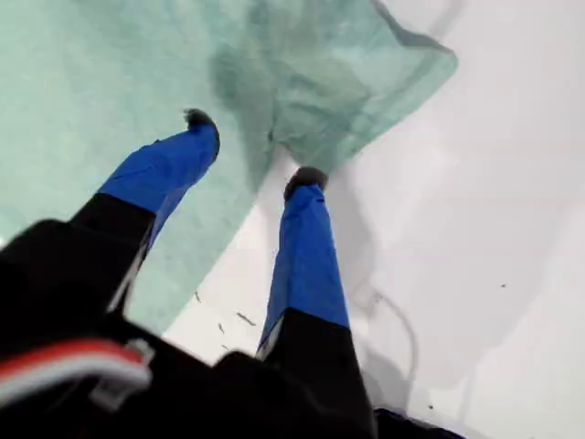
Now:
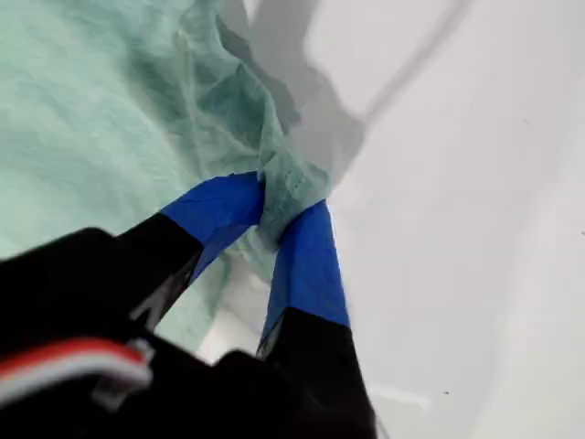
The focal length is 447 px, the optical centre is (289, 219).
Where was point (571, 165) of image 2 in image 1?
out of view
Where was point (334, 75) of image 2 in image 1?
out of view
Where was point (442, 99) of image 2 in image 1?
out of view
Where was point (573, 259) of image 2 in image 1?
out of view
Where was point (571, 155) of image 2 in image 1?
out of view
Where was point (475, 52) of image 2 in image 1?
out of view
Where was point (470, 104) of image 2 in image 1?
out of view
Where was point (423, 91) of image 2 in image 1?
out of view
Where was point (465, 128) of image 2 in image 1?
out of view
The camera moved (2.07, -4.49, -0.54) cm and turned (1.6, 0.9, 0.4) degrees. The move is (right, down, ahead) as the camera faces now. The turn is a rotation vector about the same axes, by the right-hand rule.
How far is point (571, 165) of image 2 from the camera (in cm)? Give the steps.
Same point in image 1: out of view, so can't triangulate
Estimated depth ≈ 17.3 cm
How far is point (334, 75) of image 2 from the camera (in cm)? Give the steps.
Same point in image 1: out of view, so can't triangulate
Estimated depth ≈ 18.0 cm
